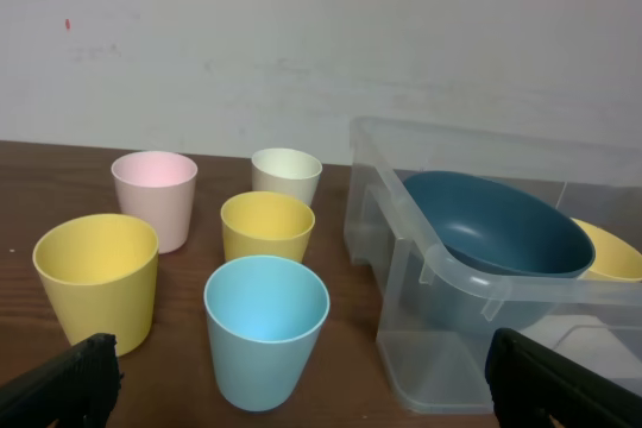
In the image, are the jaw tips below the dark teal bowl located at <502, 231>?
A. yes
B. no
A
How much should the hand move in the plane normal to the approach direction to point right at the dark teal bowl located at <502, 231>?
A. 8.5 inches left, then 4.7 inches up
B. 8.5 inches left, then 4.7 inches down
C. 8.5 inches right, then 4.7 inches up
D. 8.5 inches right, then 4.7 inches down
D
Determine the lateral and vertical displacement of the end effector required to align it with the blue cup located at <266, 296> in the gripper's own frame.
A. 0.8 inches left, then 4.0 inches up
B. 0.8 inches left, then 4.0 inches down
B
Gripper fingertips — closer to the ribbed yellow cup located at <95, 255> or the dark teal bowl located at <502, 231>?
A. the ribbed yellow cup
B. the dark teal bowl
A
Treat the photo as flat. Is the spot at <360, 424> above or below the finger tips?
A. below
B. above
A
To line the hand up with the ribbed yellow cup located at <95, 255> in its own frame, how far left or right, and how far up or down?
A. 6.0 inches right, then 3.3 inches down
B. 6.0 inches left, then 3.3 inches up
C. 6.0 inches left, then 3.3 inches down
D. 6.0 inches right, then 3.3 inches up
C
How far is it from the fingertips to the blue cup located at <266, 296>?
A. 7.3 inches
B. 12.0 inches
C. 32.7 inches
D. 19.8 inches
A
